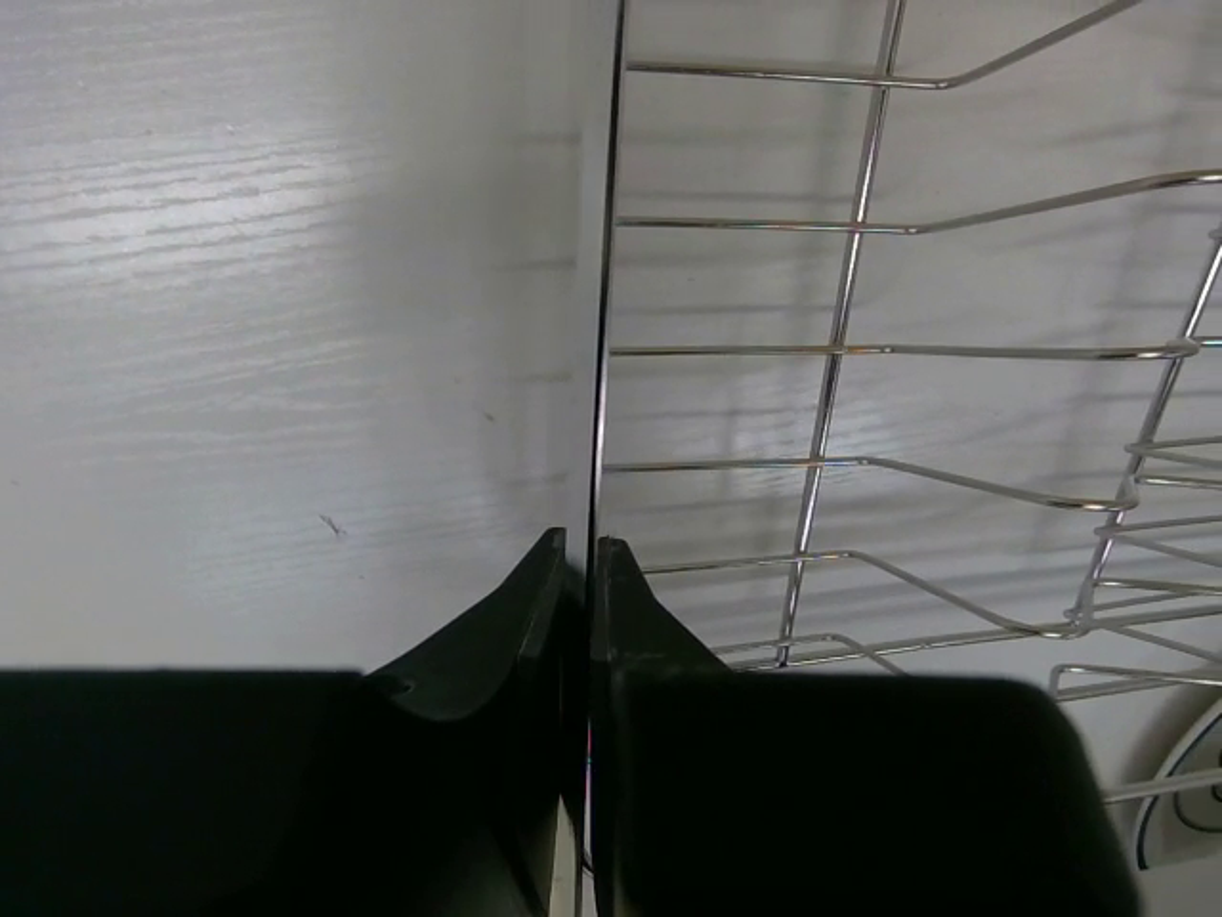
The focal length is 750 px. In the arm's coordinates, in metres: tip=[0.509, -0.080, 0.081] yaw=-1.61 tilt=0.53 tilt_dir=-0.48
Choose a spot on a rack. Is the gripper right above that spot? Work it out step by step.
Rack: at (1089, 616)
Going straight down, the gripper lands at: (533, 436)
Error right in the image ≈ 0.220 m
Error up in the image ≈ -0.096 m
Image right, in the arm's axes = (cos(yaw), sin(yaw)) = (cos(-1.61), sin(-1.61)) = (-0.039, -0.999)
Image up, in the arm's axes = (-sin(yaw), cos(yaw)) = (0.999, -0.039)
Move = error right · image right + error up · image up = 0.220 · (-0.039, -0.999) + (-0.096) · (0.999, -0.039) = (-0.104, -0.216) m
Target = tip + move = (0.509, -0.080) + (-0.104, -0.216) = (0.405, -0.296) m
Length of the move = √((-0.104)² + (-0.216)²) = 0.240 m
Lined up (within 0.02 m)? 0.240 ≥ 0.02, so no
